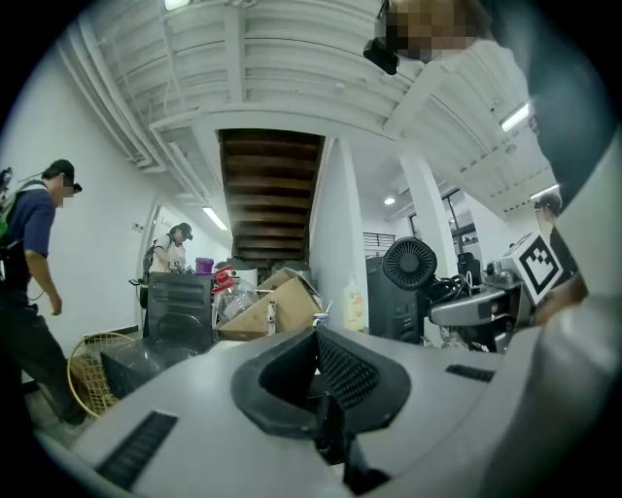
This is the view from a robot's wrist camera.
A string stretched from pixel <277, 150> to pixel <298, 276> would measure one hundred seventy centimetres.
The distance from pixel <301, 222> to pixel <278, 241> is sixty-six centimetres.
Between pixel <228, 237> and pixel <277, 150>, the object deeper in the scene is pixel <228, 237>.
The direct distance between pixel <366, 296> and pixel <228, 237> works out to four hundred fifty-four centimetres.
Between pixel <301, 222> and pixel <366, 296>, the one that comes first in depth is pixel <366, 296>.
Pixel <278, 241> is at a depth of two hundred seventy-three centimetres.
